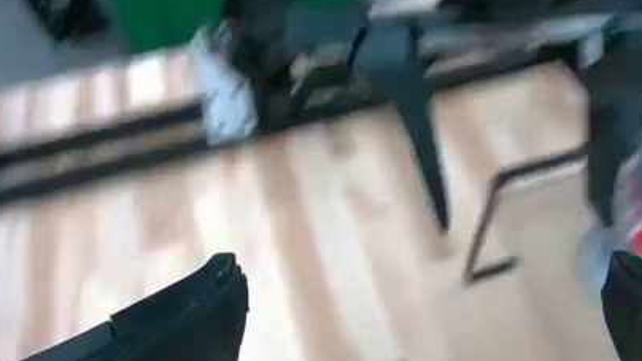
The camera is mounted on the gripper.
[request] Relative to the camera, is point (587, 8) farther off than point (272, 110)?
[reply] Nope.
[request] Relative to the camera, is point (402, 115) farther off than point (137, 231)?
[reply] Nope.
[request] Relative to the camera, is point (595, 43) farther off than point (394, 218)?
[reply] Nope.
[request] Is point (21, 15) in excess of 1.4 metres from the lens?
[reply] Yep.
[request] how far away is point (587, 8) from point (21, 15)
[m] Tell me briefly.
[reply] Best guess: 2.547 metres.
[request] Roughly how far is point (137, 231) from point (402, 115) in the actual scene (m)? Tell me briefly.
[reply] 0.439 metres or so.
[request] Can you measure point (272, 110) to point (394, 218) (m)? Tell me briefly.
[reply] Around 0.189 metres, point to point.
